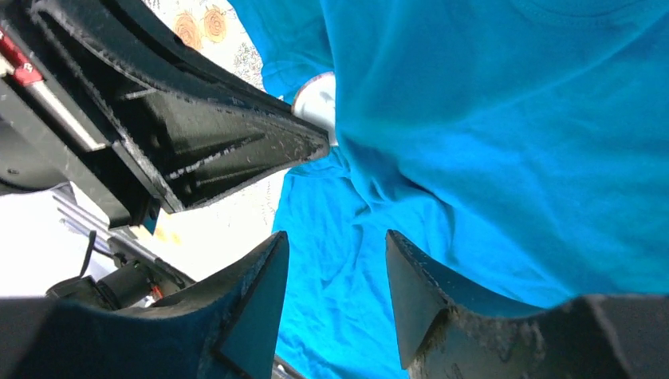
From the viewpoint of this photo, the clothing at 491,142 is 211 millimeters away.
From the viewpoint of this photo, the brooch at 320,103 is 168 millimeters away.
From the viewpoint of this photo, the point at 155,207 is 161 millimeters away.
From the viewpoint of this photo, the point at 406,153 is 240 millimeters away.
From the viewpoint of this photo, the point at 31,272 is 718 millimeters away.
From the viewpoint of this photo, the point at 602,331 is 31 millimeters away.
